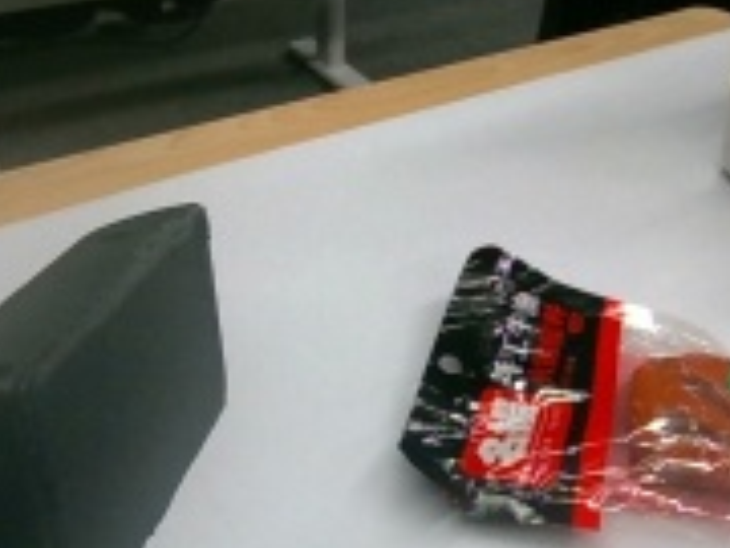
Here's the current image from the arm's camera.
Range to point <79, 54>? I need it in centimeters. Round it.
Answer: 209 centimeters.
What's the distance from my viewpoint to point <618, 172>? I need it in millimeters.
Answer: 453 millimeters.
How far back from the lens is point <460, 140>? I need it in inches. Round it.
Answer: 19 inches.
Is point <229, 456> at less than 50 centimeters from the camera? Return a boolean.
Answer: True
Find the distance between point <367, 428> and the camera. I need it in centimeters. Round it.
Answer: 31 centimeters.
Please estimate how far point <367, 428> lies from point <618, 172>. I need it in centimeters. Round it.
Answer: 22 centimeters.
